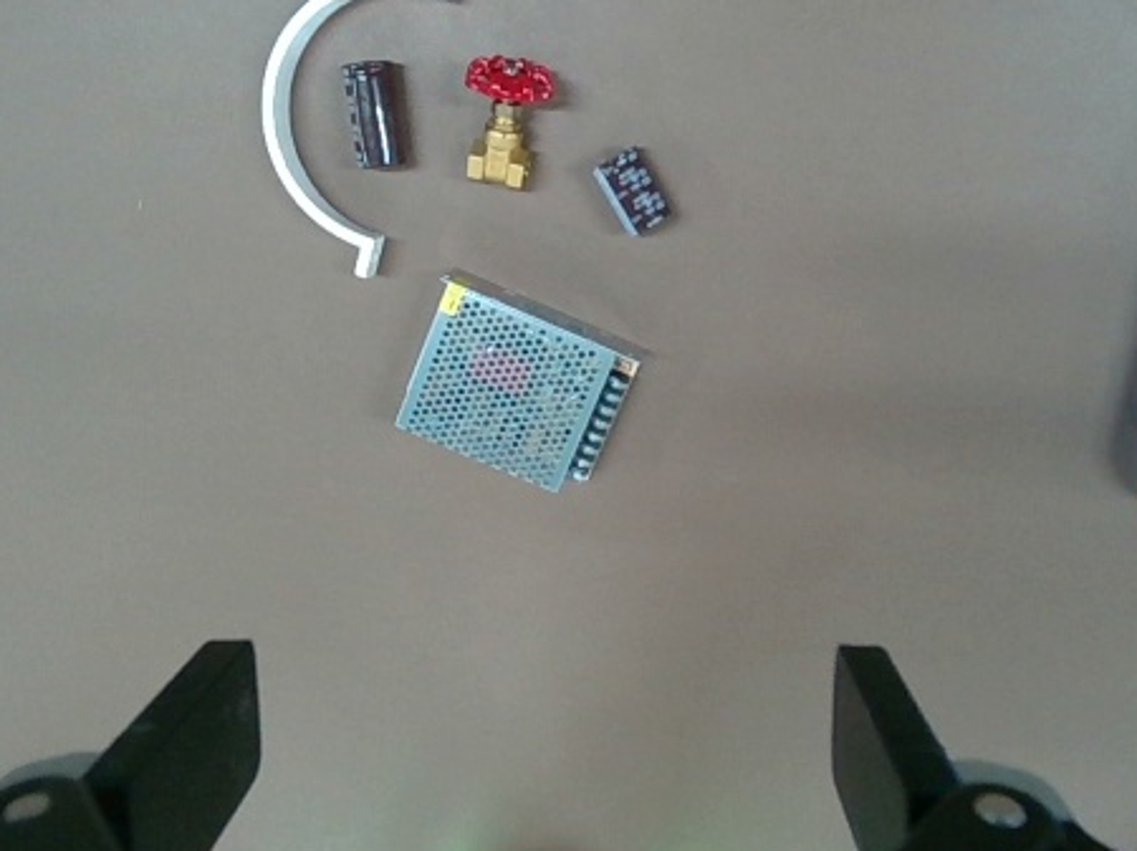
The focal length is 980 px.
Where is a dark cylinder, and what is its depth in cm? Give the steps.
Position in the image: (372, 114)
Endpoints: (370, 61), (377, 167)
Size in pixels = √((377 - 370)² + (167 - 61)²) = 106 px
Physical size ≈ 6.1 cm
Depth = focal length · physical size / size in pixels = 980 · 6.1 / 106 = 56.4 cm
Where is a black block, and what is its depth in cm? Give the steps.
Position in the image: (635, 190)
Endpoints: (614, 158), (654, 228)
Size in pixels = √((654 - 614)² + (228 - 158)²) = 81 px
Physical size ≈ 4.7 cm
Depth = focal length · physical size / size in pixels = 980 · 4.7 / 81 = 56.9 cm
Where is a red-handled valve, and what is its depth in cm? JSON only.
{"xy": [509, 119], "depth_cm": 57.1}
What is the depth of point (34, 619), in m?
0.697
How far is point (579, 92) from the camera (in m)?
0.588
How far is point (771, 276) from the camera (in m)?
0.604
